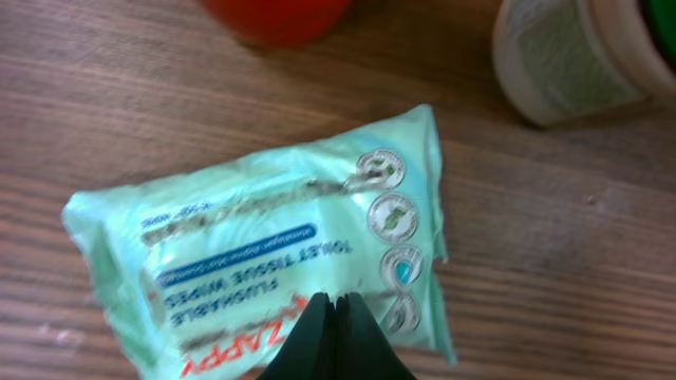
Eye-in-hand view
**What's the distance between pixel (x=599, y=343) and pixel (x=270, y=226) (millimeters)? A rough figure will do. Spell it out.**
one hundred fifty-three millimetres

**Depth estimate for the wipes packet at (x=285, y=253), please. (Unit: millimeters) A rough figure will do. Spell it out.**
one hundred fifteen millimetres

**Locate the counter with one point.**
(x=549, y=263)

